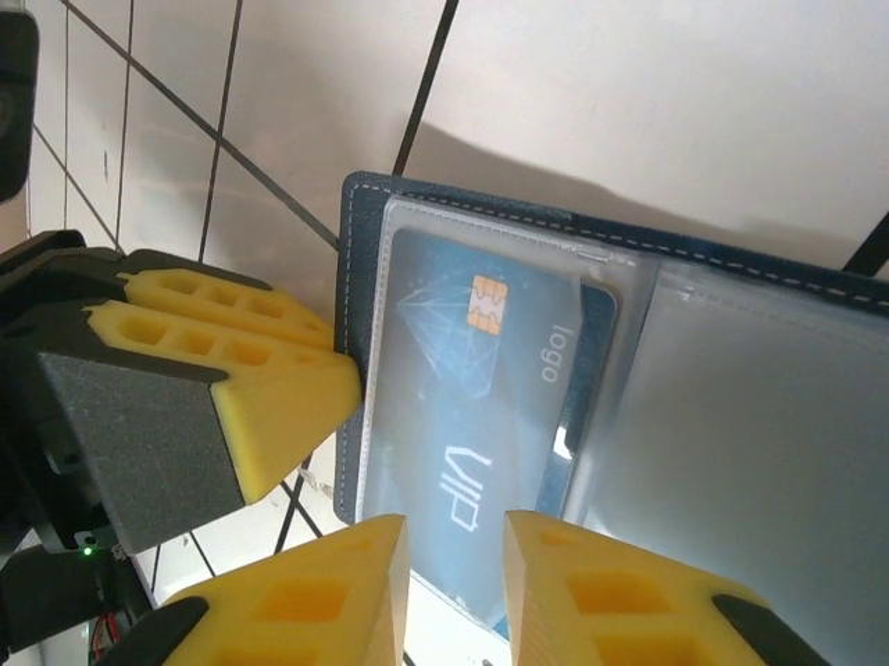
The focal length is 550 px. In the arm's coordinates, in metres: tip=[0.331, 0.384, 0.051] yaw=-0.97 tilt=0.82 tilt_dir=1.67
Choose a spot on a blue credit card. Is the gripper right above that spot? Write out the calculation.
Blue credit card: pixel (472, 389)
Going straight down, the gripper lands at: (540, 496)
Error right in the image ≈ -0.016 m
Error up in the image ≈ 0.022 m
Image right, in the arm's axes = (cos(yaw), sin(yaw)) = (cos(-0.97), sin(-0.97)) = (0.565, -0.825)
Image up, in the arm's axes = (-sin(yaw), cos(yaw)) = (0.825, 0.565)
Move = error right · image right + error up · image up = -0.016 · (0.565, -0.825) + 0.022 · (0.825, 0.565) = (0.009, 0.026) m
Target = tip + move = (0.331, 0.384) + (0.009, 0.026) = (0.340, 0.410) m
Distance to move = √(0.009² + 0.026²) = 0.028 m
Lined up (within 0.02 m)? 0.028 ≥ 0.02, so no
